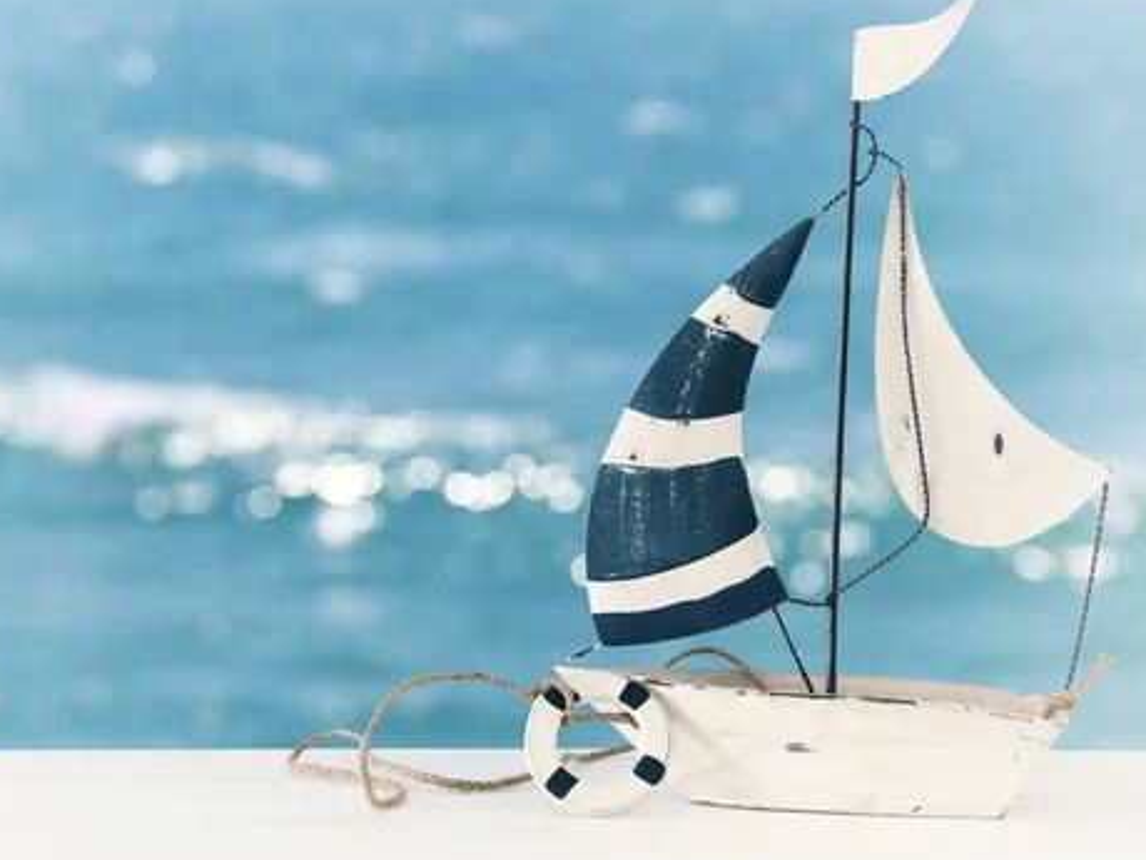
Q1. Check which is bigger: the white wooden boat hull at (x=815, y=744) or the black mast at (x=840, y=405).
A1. The black mast, I'd say.

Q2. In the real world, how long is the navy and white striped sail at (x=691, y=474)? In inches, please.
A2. I'd guess 4.9 in.

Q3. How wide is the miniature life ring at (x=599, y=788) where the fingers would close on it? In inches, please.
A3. Close to 1.6 in.

